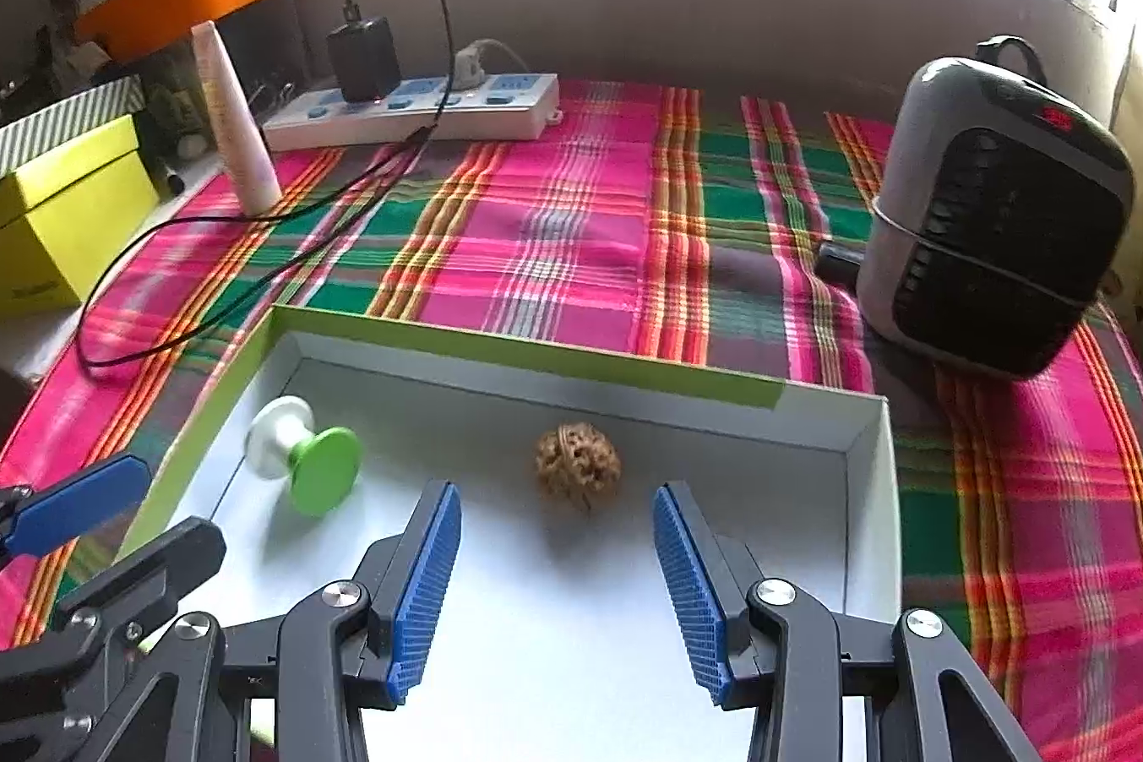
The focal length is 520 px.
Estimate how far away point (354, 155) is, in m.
0.358
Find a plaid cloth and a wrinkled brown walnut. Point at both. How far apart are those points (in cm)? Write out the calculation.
Plaid cloth: pixel (661, 225), depth ≈ 26.7 cm
Wrinkled brown walnut: pixel (577, 461), depth ≈ 15.7 cm
Difference across the image ≈ 11.6 cm
Depth difference = 26.7 − 15.7 = 11.0 cm
Distance = √(difference across the image² + depth difference²) = √(11.6² + 11.0²) = 16.0 cm
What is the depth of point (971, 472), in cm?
16.0
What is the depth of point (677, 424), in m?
0.184
